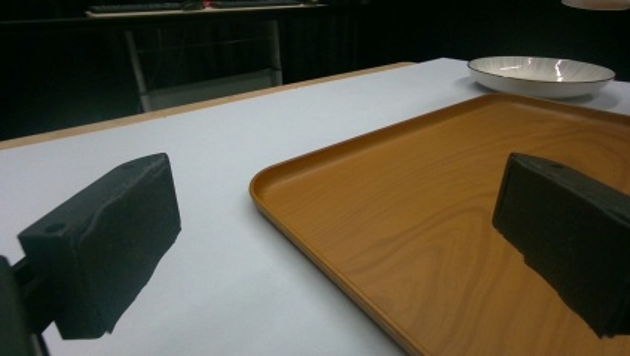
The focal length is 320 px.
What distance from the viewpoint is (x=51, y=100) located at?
1.470 m

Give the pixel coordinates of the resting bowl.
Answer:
(543, 76)

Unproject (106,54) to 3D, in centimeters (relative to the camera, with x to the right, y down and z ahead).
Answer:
(-96.7, -57.6, 147.9)

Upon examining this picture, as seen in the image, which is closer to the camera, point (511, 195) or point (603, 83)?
point (511, 195)

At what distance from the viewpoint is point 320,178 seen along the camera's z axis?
0.257m

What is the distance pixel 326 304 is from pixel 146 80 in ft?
5.757

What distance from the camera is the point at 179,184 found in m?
0.259

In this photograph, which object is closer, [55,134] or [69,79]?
[55,134]

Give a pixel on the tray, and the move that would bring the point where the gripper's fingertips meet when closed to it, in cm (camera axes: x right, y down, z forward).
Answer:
(462, 223), offset (9.0, 3.3, 9.8)

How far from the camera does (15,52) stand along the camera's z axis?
1359 millimetres

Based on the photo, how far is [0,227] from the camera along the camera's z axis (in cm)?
21.1

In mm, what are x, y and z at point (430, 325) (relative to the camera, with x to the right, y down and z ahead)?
(51, 66, 143)

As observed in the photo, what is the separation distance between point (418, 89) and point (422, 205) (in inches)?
12.84

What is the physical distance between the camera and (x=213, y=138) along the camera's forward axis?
0.340 metres

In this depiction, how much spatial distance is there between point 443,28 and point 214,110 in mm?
995

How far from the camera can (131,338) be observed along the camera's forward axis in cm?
14.2

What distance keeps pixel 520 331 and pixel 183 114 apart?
0.401 metres

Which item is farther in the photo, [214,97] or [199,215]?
[214,97]

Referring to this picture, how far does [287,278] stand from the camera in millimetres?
171
